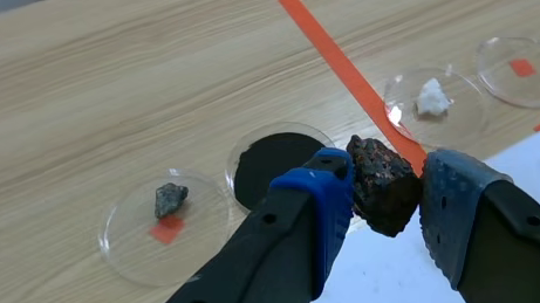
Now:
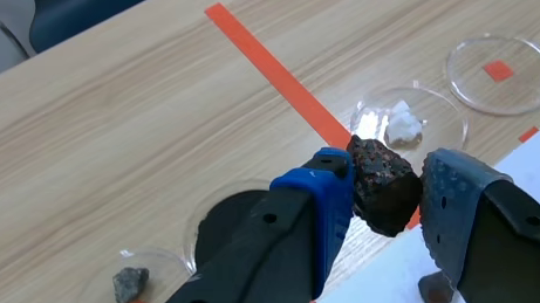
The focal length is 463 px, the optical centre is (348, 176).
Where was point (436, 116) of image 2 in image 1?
[462, 97]
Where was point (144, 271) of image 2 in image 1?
[185, 189]
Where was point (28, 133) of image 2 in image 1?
[79, 55]
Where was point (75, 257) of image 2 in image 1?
[117, 170]
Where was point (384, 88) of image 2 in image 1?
[418, 66]
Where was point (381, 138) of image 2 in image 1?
[410, 109]
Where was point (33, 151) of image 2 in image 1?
[83, 71]
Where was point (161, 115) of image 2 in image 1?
[208, 57]
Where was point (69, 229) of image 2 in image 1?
[113, 145]
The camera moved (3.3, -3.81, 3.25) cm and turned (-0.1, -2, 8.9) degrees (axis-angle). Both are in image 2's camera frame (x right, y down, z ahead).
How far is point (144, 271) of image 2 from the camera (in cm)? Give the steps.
In image 1: (185, 189)
Lens distortion: small
Without the rotation = (185, 189) rotated by (0.1, 2, -8.9) degrees = (207, 212)
Shift in x = 207 − 144 = 63 px
Pixels from centre = 207 − 348 = -141 px
Depth = (focal length × move right − pixels from centre × move ahead) / shift = (463 × 3.3 − (-141) × 3.25) / 63 = (1527.9 − (-458.25)) / 63 = 1986.15 / 63 = 31.5 cm
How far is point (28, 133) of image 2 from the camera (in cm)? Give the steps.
In image 1: (79, 55)
Lens distortion: small
Without the rotation = (79, 55) rotated by (0.1, 2, -8.9) degrees = (85, 98)
Shift in x = 85 − 28 = 57 px
Pixels from centre = 85 − 348 = -263 px
Depth = (focal length × move right − pixels from centre × move ahead) / shift = (463 × 3.3 − (-263) × 3.25) / 57 = (1527.9 − (-854.75)) / 57 = 2382.65 / 57 = 41.8 cm
